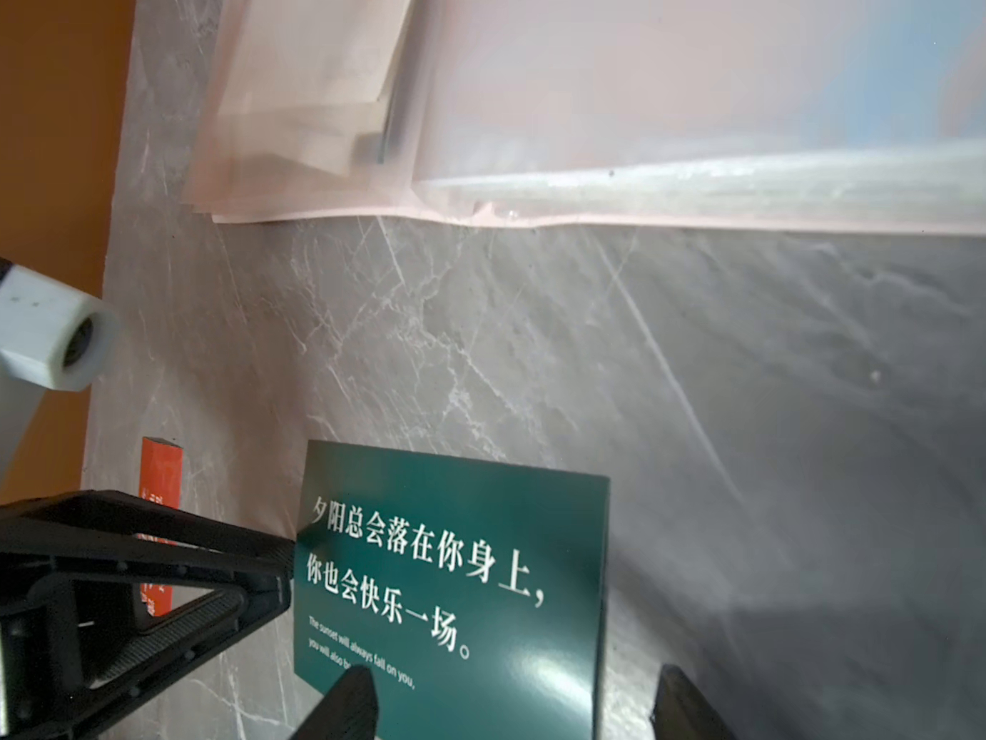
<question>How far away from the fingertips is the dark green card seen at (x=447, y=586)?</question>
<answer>58 millimeters</answer>
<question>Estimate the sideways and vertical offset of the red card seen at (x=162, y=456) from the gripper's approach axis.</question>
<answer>left: 241 millimeters / down: 80 millimeters</answer>
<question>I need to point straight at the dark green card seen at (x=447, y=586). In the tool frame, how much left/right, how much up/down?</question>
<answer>left: 21 millimeters / down: 22 millimeters</answer>
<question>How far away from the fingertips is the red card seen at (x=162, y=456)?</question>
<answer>335 millimeters</answer>
